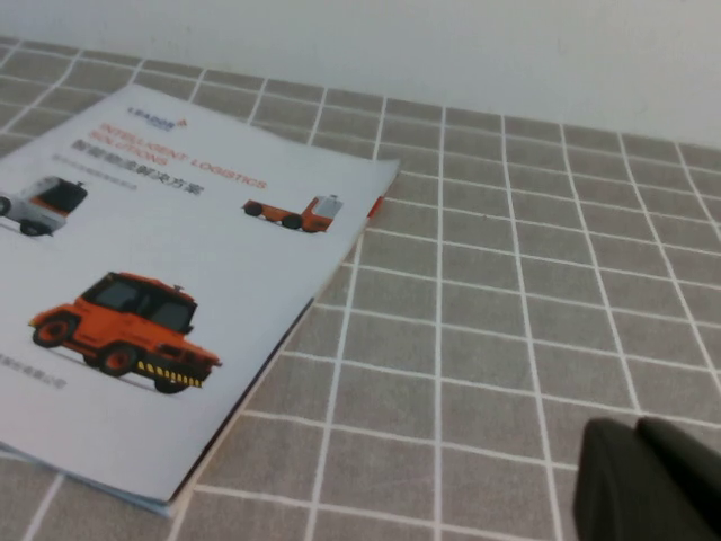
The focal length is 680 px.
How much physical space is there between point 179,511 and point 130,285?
0.422ft

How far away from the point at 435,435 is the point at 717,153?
0.404m

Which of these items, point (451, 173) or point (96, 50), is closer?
point (451, 173)

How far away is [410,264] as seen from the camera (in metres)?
0.389

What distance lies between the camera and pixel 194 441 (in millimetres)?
273

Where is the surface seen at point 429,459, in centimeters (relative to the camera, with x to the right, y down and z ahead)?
(3.0, 7.3, 28.7)

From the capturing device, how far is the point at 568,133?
548mm

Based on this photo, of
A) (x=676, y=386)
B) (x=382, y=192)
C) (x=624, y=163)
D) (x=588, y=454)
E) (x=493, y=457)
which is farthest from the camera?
(x=624, y=163)

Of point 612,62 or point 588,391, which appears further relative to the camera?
point 612,62

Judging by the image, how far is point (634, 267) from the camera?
0.419 meters

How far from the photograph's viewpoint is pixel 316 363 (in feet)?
1.043

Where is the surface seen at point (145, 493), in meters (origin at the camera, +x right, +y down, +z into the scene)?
(-0.078, 0.077, 0.253)

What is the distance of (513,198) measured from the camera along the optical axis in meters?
0.461

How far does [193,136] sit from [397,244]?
0.164 metres

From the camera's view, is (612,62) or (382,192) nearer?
(382,192)

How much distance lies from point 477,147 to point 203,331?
279 millimetres

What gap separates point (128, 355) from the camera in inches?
11.93

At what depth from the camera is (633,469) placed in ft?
0.315

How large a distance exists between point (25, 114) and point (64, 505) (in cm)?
30.5

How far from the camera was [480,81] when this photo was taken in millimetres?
542

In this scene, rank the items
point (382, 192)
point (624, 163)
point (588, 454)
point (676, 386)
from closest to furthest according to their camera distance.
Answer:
point (588, 454) < point (676, 386) < point (382, 192) < point (624, 163)

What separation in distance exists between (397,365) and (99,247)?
0.548 ft

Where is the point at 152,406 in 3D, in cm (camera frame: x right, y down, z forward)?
(-8.5, 5.0, 28.3)
